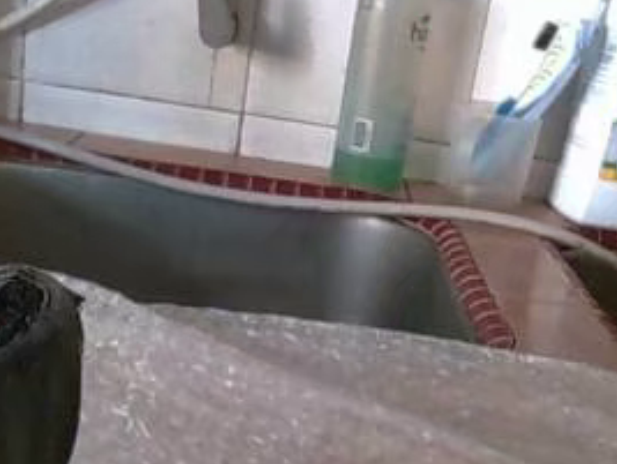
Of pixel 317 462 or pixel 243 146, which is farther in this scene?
pixel 243 146

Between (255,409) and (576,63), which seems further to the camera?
(576,63)

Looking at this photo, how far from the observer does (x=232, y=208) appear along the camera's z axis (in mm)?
721

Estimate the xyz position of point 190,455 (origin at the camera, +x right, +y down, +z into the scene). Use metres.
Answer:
(-0.039, 0.074, 0.299)

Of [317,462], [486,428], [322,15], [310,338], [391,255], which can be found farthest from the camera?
[322,15]

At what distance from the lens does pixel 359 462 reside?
310 mm

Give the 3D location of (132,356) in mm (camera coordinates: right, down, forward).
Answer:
(-66, 47, 342)

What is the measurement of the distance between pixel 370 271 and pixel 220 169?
0.491 feet

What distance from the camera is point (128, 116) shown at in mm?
802

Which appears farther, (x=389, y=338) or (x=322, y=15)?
(x=322, y=15)

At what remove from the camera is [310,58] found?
789 mm

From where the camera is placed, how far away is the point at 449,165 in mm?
761

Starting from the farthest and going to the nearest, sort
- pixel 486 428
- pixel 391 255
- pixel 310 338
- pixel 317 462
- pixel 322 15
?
pixel 322 15 → pixel 391 255 → pixel 310 338 → pixel 486 428 → pixel 317 462

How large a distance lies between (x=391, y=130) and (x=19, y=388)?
0.676m

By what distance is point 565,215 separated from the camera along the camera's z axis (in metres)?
0.761

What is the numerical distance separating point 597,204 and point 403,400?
1.459ft

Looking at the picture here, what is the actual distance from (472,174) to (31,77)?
1.250 feet

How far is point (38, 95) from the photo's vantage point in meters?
0.796

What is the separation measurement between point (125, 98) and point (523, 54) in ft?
1.115

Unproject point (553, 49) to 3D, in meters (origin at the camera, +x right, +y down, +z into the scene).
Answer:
(0.179, -0.134, 0.683)

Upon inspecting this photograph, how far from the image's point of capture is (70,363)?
0.094 metres

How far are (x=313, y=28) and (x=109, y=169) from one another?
20.9 centimetres

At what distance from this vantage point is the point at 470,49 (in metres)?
0.784
